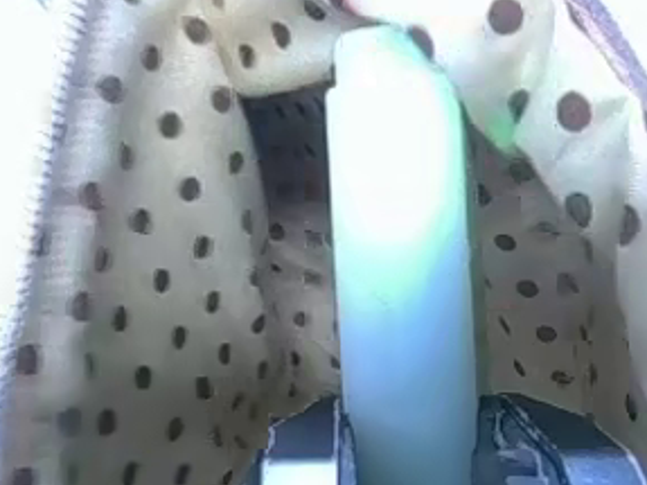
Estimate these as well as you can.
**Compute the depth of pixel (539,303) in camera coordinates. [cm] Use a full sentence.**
From where the picture was taken, pixel (539,303) is about 12.1 centimetres away.

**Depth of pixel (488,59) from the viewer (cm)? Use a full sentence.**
The distance between the lens and pixel (488,59) is 9.0 centimetres.

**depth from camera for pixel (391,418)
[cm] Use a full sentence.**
In camera coordinates, pixel (391,418) has a depth of 8.8 centimetres.

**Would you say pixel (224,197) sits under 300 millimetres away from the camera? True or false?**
True

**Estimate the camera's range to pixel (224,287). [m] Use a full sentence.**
The distance from the camera to pixel (224,287) is 0.123 metres.

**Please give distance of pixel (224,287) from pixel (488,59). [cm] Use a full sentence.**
The distance separating pixel (224,287) and pixel (488,59) is roughly 5.1 centimetres.

